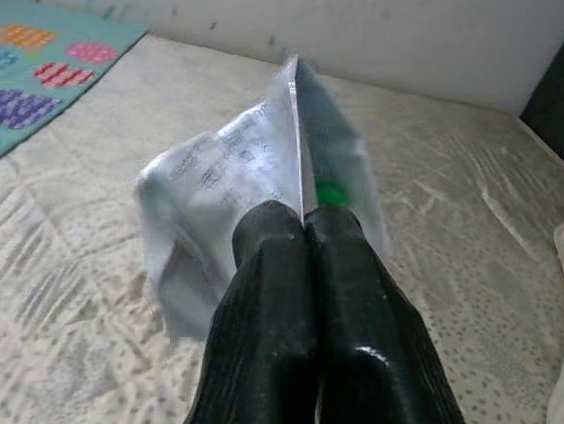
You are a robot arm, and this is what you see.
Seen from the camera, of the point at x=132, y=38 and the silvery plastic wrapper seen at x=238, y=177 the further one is the point at x=132, y=38.
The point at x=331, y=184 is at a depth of 137 mm.
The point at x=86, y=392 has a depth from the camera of 398 mm.
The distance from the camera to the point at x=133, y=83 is 926 mm.
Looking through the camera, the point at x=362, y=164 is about 140 mm away.
